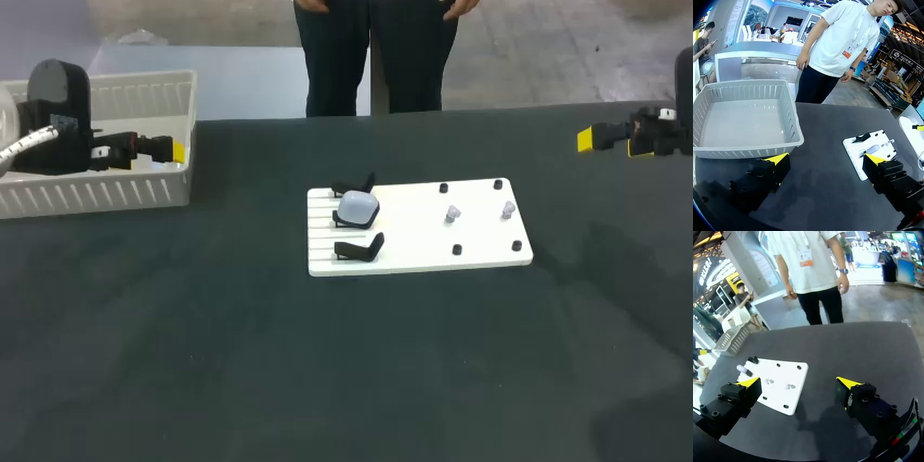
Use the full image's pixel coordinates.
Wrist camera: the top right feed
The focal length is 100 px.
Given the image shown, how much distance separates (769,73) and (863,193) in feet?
7.424

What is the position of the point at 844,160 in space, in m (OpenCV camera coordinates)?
(0.103, 0.135, 0.268)

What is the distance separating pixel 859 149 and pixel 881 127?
0.955 feet

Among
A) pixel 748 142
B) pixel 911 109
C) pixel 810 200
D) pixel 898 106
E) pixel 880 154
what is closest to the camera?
pixel 810 200

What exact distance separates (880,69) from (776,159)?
3999 millimetres

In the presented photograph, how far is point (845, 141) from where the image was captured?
31.2 cm

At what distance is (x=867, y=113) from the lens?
50.7 centimetres

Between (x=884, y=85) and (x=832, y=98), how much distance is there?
81.33 inches

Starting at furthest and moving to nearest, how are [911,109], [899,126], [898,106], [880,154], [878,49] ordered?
1. [878,49]
2. [898,106]
3. [911,109]
4. [899,126]
5. [880,154]

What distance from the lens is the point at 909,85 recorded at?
280.7 cm

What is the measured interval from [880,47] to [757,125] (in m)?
7.184

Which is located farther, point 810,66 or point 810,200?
point 810,66

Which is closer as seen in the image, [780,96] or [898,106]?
[780,96]

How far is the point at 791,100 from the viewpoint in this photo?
26.3cm

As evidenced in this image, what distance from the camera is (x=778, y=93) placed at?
35.7 cm

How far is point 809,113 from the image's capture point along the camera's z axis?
362 mm

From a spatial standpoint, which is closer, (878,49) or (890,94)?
(890,94)

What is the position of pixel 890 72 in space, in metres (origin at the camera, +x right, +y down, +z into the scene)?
(2.458, -1.377, 2.161)

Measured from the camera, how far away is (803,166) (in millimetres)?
227

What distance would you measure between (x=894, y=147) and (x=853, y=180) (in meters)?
0.359

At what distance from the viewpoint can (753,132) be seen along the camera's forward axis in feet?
0.835

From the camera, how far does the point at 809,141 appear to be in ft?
0.924

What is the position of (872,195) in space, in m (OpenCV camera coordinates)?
(0.183, 0.249, 0.191)
